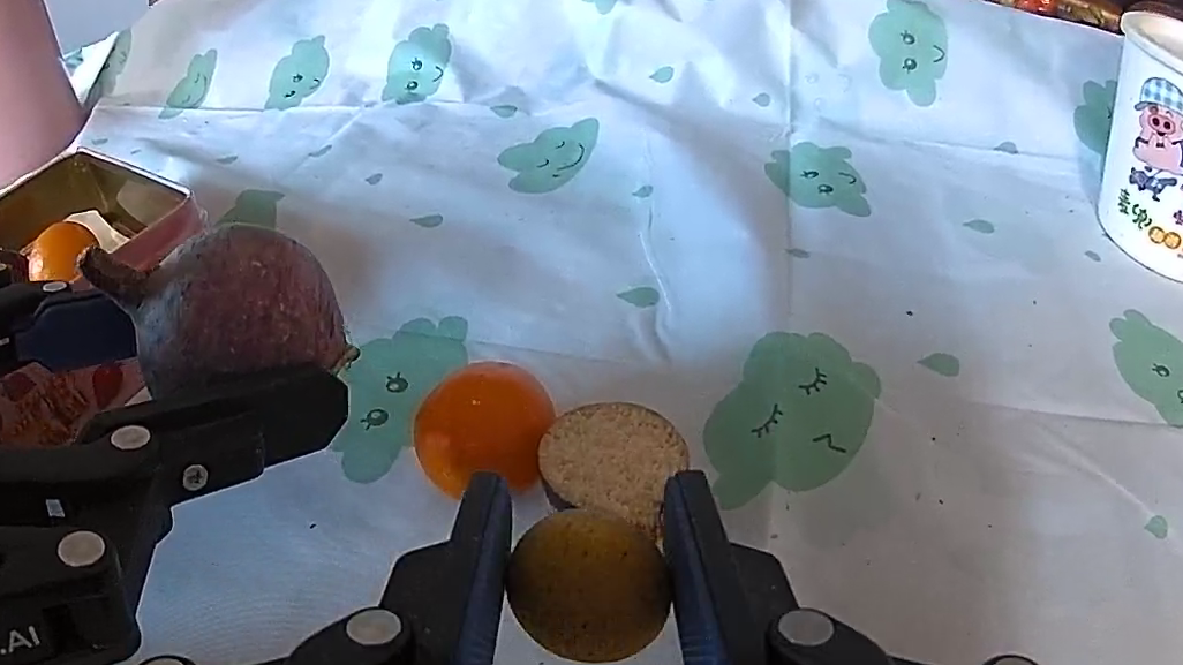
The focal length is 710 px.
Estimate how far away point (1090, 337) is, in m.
0.205
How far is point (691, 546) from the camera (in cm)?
9.6
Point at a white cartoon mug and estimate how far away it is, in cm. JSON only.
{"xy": [1170, 220], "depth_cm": 21.6}
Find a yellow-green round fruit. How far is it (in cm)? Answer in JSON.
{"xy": [587, 584], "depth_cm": 10.1}
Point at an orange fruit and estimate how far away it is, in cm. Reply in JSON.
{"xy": [485, 418], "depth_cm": 15.9}
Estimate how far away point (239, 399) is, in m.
0.115
